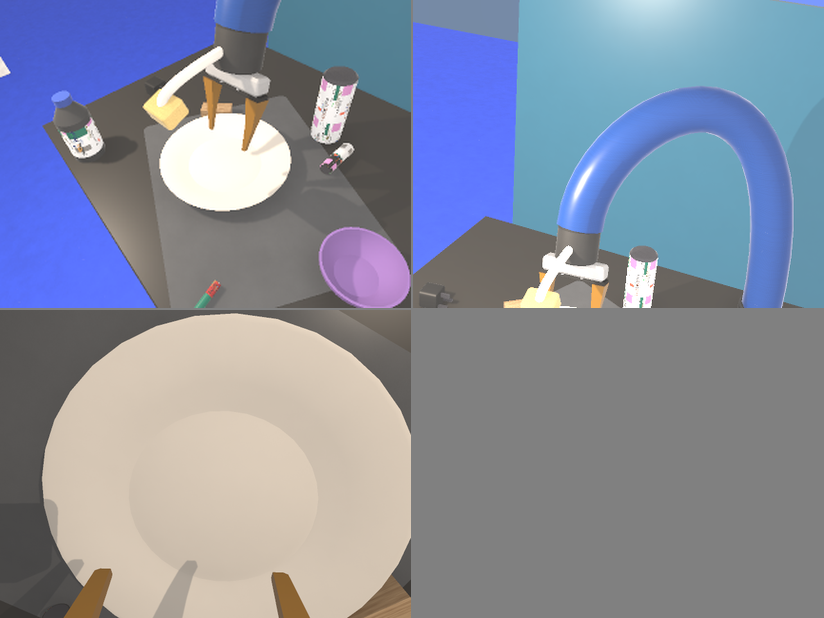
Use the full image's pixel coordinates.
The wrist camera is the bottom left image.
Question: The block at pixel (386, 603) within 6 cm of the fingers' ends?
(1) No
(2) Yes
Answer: 1

